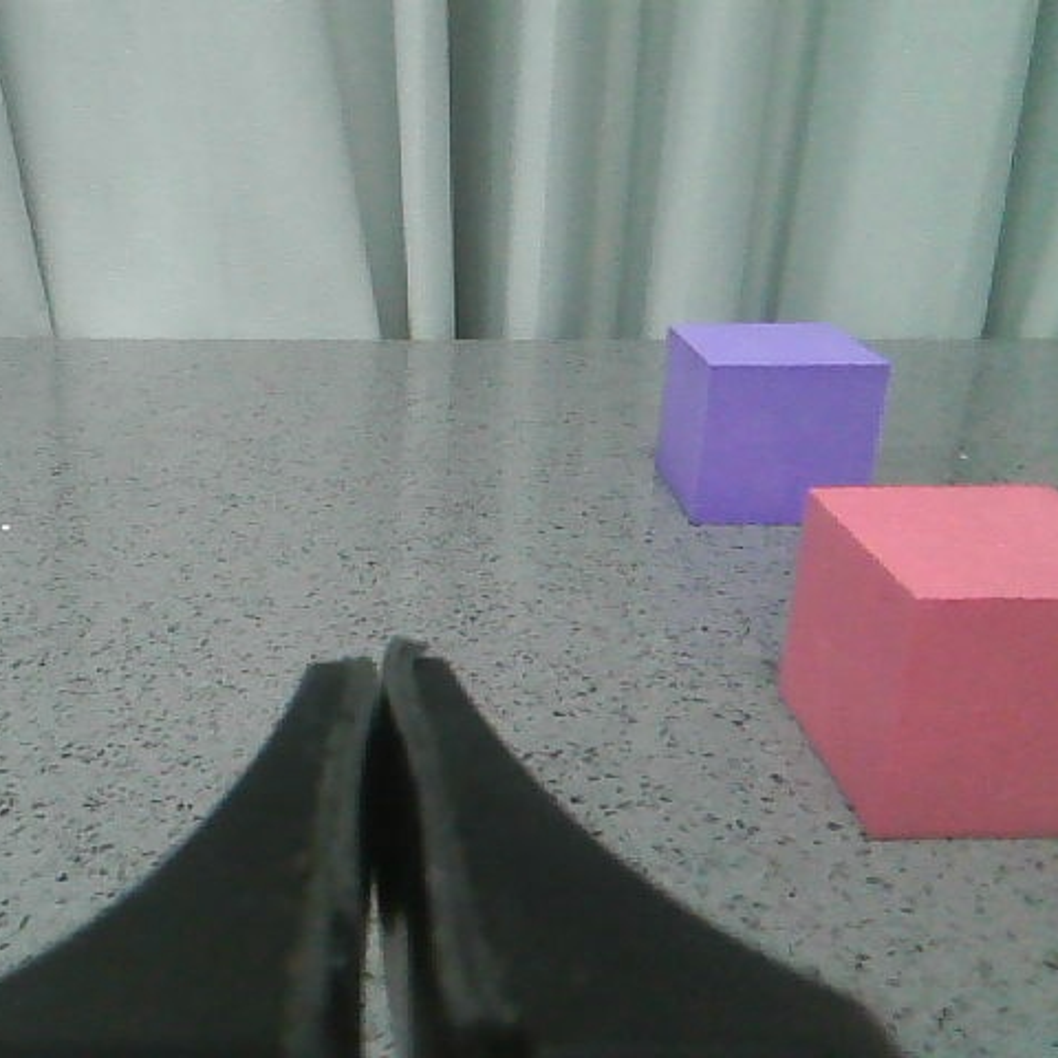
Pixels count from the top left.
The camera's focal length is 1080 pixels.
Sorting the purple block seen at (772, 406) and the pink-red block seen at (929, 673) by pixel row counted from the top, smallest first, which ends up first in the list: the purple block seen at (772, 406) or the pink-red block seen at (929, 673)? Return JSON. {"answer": "the purple block"}
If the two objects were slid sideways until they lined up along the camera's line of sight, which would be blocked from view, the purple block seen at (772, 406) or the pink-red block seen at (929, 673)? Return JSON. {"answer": "the purple block"}
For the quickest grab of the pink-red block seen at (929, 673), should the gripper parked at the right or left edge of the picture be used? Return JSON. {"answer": "right"}
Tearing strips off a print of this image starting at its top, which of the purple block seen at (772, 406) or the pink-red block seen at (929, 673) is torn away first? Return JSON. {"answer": "the purple block"}
